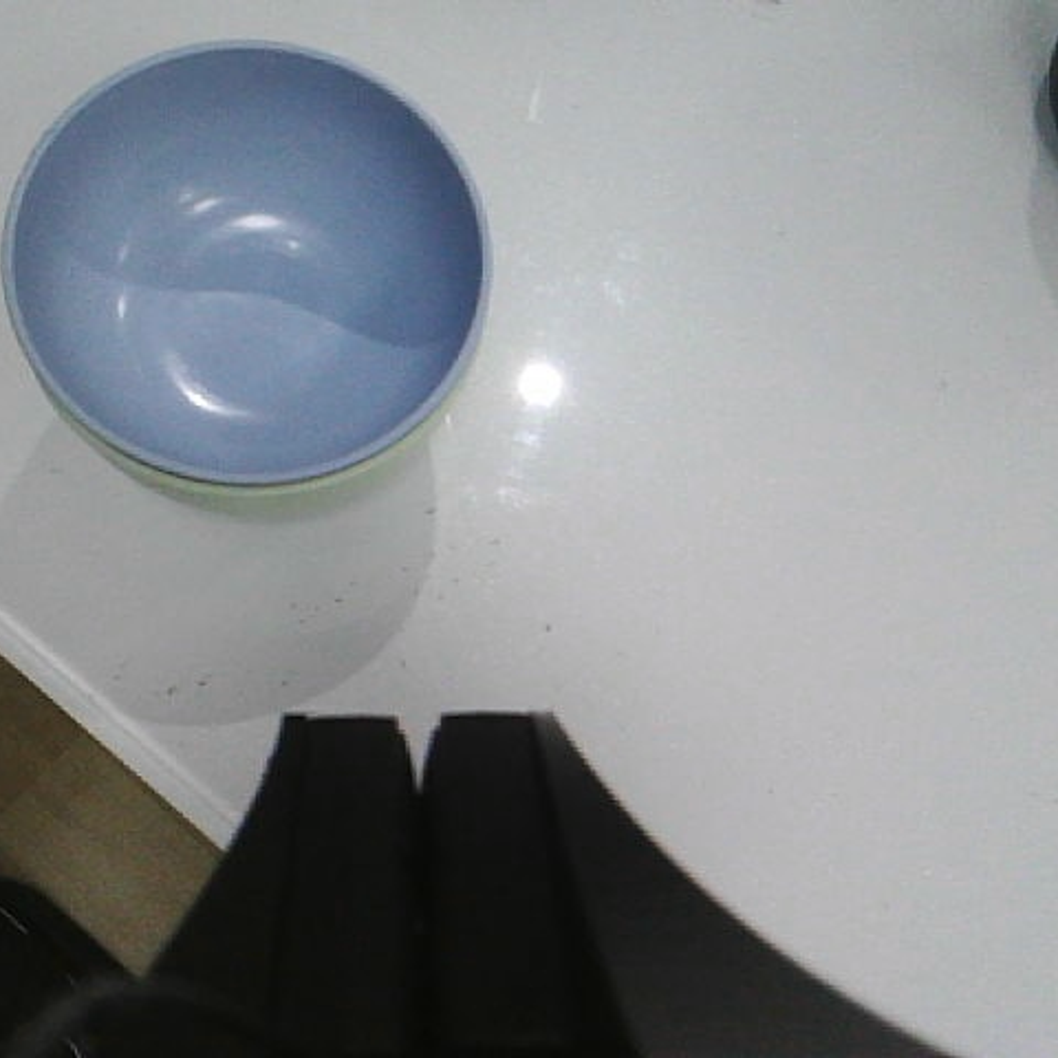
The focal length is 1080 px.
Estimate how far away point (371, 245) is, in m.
0.358
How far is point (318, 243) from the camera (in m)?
0.365
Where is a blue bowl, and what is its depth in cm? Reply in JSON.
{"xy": [245, 254], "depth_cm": 36.3}
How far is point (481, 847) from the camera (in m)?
0.094
